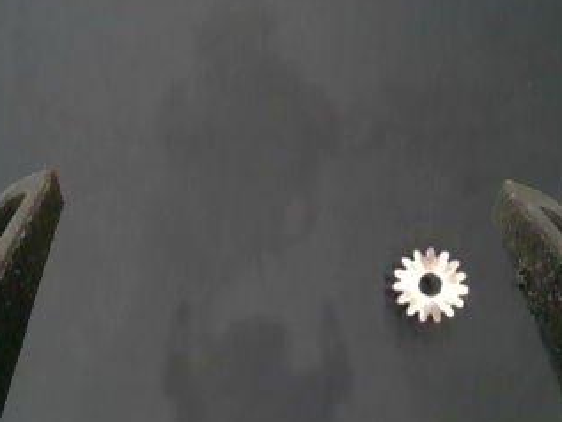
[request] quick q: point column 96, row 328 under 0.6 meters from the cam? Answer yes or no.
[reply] yes
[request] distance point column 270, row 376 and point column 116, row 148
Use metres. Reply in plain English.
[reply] From point column 270, row 376 to point column 116, row 148 it is 0.21 meters.
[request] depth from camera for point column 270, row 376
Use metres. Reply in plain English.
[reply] The estimated depth of point column 270, row 376 from the camera is 0.42 meters.
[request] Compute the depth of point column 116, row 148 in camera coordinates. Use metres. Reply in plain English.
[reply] Looking through the camera, point column 116, row 148 is about 0.44 meters away.
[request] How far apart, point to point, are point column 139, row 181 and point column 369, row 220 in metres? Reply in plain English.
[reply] From point column 139, row 181 to point column 369, row 220 it is 0.18 meters.
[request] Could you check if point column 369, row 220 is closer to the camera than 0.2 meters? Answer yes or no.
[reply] no
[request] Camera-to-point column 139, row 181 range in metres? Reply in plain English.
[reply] Point column 139, row 181 appears at a camera distance of 0.43 meters.
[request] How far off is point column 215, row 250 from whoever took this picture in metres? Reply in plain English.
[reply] From the look of it, point column 215, row 250 is 0.43 meters from the camera.
